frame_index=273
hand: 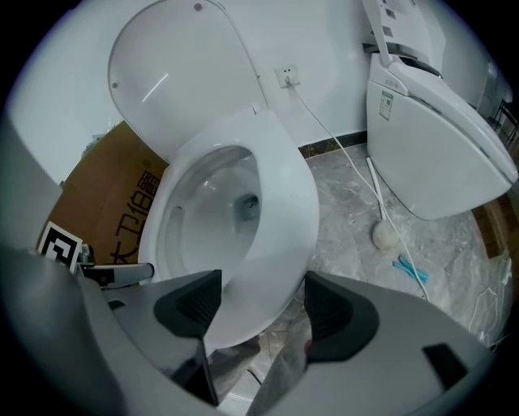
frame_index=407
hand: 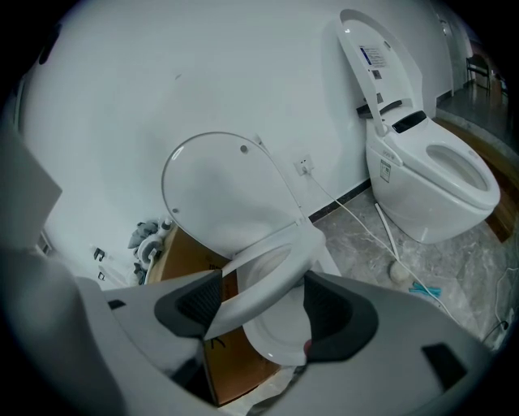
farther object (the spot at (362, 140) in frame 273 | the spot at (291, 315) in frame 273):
The spot at (362, 140) in frame 273
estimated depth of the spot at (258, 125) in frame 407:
0.41 m
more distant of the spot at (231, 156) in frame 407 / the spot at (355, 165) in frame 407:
The spot at (355, 165) in frame 407
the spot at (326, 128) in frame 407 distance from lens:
0.45 m
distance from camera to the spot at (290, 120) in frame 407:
0.42 m
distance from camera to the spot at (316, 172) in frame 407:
0.58 m
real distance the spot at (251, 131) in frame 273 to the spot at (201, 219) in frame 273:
0.27 m
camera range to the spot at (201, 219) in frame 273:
0.34 m
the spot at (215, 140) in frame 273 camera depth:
0.25 m
